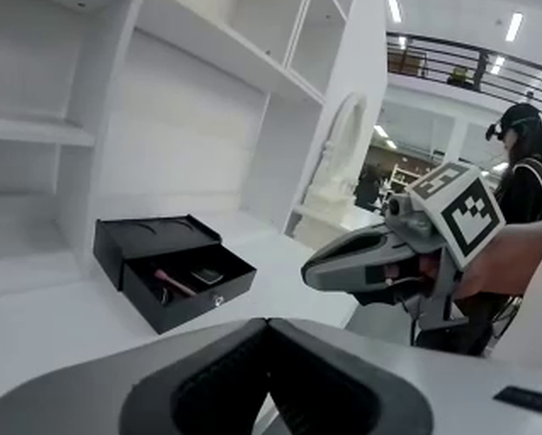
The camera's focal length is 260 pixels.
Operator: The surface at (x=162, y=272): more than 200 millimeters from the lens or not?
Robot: yep
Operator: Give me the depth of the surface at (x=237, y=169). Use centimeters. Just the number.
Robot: 97.6
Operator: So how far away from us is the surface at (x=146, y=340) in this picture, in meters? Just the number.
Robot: 0.345
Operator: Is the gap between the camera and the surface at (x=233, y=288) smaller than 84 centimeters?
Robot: yep
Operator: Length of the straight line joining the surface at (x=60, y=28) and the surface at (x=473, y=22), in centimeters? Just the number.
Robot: 557.3
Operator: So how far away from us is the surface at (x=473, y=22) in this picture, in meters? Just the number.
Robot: 3.001
